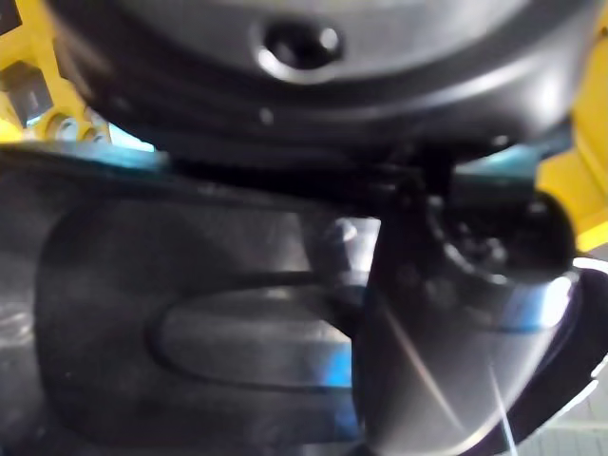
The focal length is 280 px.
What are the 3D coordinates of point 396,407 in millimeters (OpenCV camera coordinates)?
(19, 40, 69)

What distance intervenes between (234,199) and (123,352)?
0.066 m

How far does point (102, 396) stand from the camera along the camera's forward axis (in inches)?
3.79

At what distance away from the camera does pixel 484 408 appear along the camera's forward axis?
0.060 meters

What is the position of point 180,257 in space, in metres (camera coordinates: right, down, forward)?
(-0.038, 0.004, 0.081)

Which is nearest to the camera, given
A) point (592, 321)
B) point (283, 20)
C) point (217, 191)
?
point (283, 20)

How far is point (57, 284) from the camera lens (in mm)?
86

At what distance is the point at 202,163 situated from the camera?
0.066m

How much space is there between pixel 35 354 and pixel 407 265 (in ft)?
0.391

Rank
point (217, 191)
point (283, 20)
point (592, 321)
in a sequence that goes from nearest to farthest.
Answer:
point (283, 20), point (217, 191), point (592, 321)

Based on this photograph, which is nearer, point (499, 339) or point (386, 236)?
point (499, 339)

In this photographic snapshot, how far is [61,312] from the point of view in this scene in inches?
3.50

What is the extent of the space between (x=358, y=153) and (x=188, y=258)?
0.055 metres

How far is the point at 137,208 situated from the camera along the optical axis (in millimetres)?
76

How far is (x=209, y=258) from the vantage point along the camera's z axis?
0.265ft

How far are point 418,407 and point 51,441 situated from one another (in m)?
0.131

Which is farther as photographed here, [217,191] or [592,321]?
[592,321]

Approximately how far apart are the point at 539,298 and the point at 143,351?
106mm

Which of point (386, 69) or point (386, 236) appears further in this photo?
point (386, 236)

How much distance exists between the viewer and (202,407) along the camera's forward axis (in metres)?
0.099

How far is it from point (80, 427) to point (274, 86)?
12.9 centimetres

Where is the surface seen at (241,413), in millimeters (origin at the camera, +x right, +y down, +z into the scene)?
(-26, 60, 100)

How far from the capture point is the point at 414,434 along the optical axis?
0.068m
